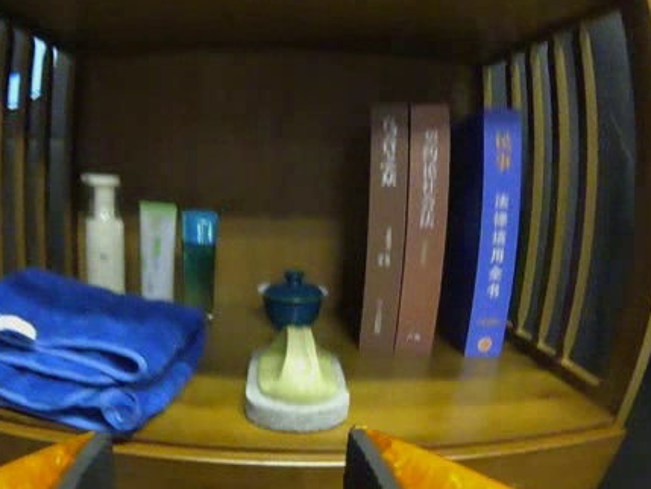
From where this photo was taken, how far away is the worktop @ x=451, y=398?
Approx. 14.7 in
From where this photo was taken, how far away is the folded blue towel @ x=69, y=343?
Approx. 11.9 in
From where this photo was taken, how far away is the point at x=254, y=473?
Approx. 11.0 in
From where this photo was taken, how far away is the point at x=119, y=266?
Approx. 19.9 in
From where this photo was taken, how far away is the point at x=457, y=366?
Approx. 17.6 in
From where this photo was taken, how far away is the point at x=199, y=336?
Approx. 16.6 in
